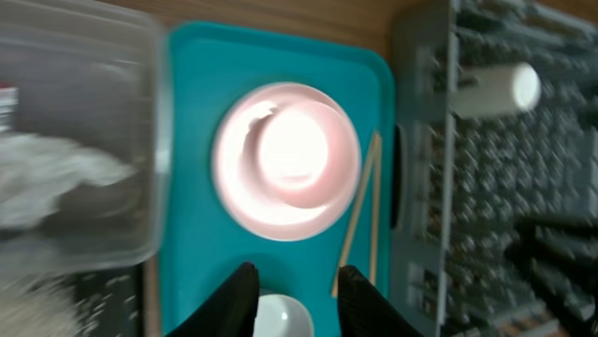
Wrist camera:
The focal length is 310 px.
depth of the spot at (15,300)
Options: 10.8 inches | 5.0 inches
10.8 inches
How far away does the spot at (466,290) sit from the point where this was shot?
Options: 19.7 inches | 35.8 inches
19.7 inches
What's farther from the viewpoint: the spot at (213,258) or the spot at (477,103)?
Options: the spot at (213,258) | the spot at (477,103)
the spot at (477,103)
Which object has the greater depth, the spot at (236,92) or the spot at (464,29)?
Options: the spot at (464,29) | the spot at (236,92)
the spot at (464,29)
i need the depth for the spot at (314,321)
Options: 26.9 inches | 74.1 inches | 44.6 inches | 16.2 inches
16.2 inches
